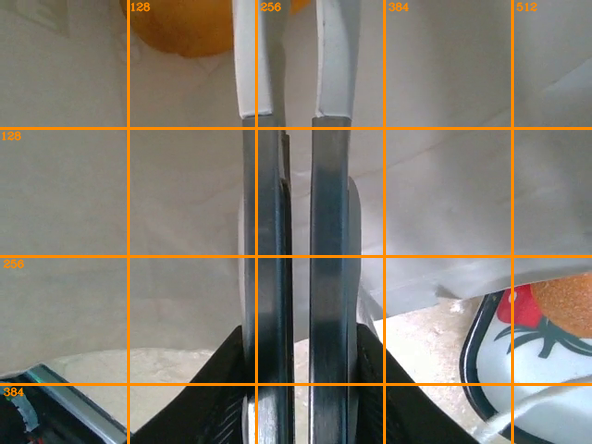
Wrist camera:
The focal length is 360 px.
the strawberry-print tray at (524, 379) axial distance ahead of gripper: 5.8cm
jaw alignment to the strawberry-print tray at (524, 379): 11.6cm right / 8.6cm down
